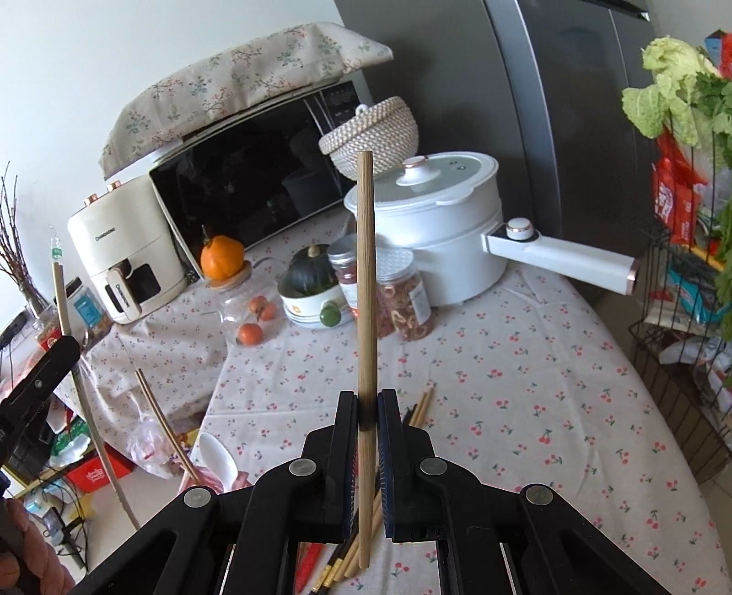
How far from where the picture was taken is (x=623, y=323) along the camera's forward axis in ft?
2.259

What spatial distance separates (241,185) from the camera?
1.978 feet

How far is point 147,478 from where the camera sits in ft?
2.568

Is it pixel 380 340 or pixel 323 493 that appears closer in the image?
pixel 323 493

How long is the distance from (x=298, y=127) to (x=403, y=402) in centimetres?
54.0

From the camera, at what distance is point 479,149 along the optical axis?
650mm

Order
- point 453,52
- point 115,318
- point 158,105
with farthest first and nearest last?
1. point 115,318
2. point 453,52
3. point 158,105

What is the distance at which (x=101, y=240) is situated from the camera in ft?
1.796

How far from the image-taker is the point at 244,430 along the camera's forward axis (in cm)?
43.5

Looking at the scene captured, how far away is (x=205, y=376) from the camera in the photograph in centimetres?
73.3

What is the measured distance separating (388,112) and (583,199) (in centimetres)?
42.7

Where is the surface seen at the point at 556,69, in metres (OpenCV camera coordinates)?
(0.328, -0.417, 0.420)

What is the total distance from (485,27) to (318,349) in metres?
0.639

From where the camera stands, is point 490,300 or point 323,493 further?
point 490,300

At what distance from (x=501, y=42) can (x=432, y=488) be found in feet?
2.140

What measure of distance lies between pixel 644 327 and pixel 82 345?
1.171 m

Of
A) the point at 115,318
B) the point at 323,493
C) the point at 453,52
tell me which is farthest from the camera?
the point at 115,318

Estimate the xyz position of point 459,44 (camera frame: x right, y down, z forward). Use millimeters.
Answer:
(178, -515, 503)

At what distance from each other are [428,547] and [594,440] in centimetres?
19.0

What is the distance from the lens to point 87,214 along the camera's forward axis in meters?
0.516

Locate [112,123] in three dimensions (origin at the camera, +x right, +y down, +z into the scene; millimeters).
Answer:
(-695, -502, 627)

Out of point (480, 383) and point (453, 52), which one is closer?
point (480, 383)

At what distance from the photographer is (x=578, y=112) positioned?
0.480 metres
